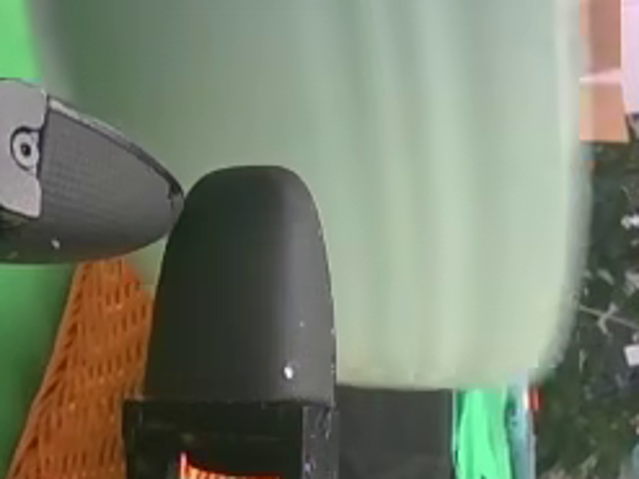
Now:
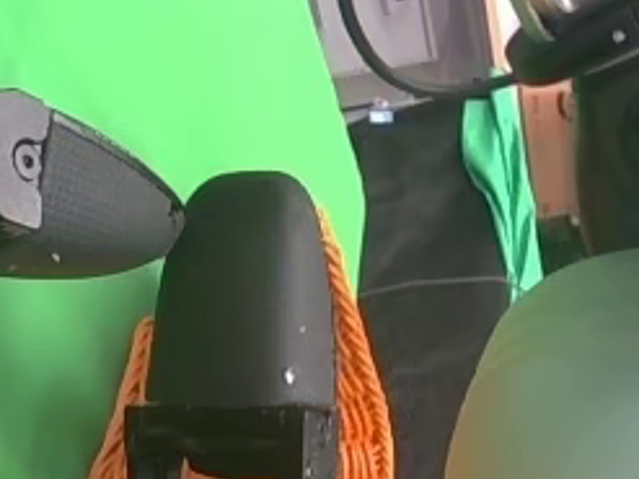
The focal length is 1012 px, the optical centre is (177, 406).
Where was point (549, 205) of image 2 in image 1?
hidden
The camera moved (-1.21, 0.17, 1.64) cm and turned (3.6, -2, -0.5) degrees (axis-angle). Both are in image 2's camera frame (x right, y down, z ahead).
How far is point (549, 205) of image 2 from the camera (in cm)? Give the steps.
Same point in image 1: hidden, so can't triangulate
Depth by eye ≈ 228.2 cm
